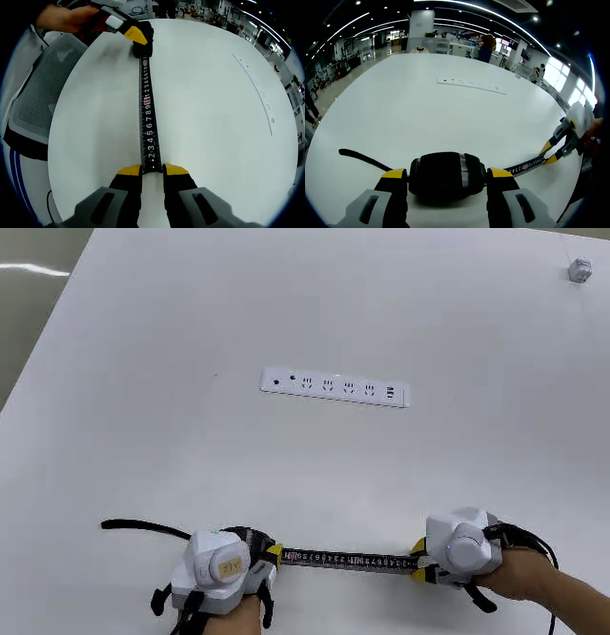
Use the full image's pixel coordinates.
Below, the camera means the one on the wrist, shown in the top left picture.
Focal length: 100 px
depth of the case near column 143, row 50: 19 centimeters
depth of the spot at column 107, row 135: 15 centimeters
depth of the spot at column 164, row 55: 21 centimeters
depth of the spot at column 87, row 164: 13 centimeters
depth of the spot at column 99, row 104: 17 centimeters
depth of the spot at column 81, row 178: 12 centimeters
